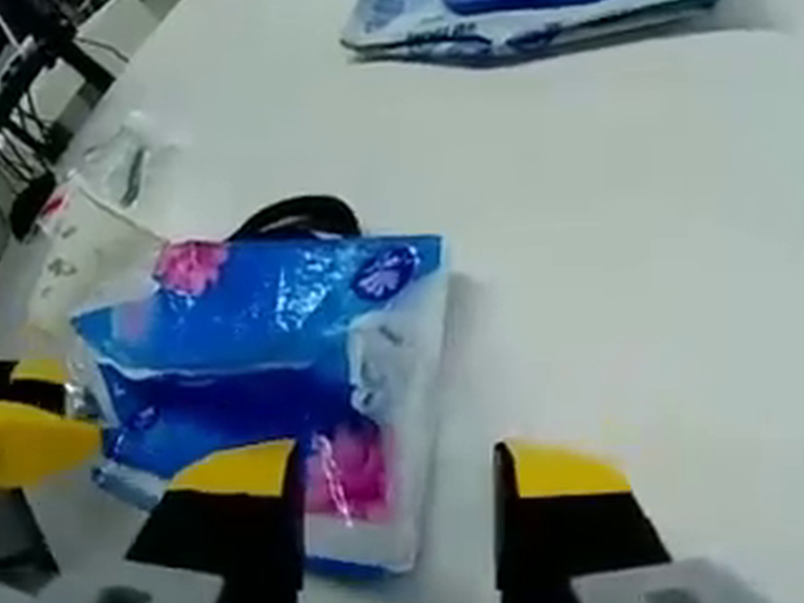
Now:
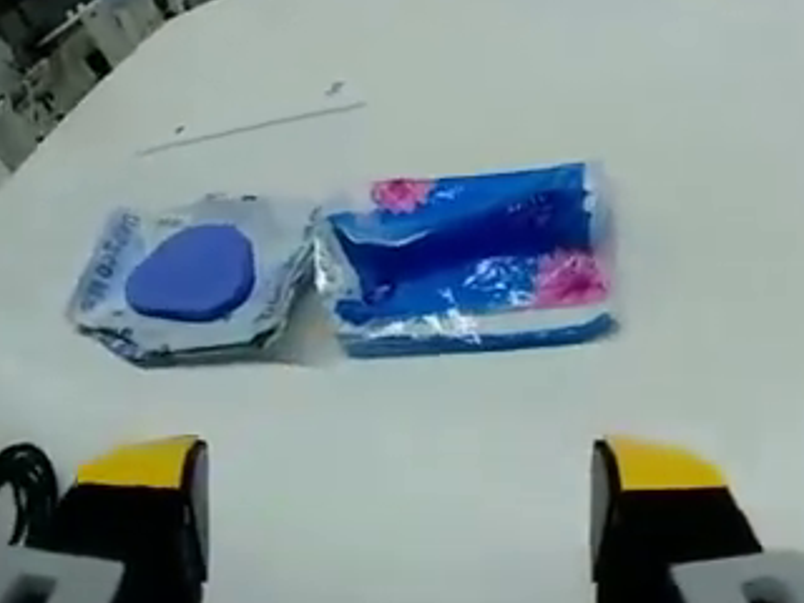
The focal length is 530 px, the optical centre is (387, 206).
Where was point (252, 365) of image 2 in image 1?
[682, 36]
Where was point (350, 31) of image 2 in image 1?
out of view
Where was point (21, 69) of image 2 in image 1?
out of view
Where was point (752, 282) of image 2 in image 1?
out of view
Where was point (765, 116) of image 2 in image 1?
out of view
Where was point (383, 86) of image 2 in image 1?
out of view
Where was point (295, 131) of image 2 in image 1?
out of view
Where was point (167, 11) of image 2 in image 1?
out of view
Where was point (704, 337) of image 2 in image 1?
out of view
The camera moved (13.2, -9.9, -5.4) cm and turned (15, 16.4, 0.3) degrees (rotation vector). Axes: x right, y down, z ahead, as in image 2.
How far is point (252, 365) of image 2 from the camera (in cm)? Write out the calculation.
Match in image 1: (682, 36)
Lens distortion: too large to triangulate
Depth ≈ 26.1 cm
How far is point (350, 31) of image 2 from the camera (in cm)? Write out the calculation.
Match in image 1: out of view, so can't triangulate
Depth ≈ 56.9 cm
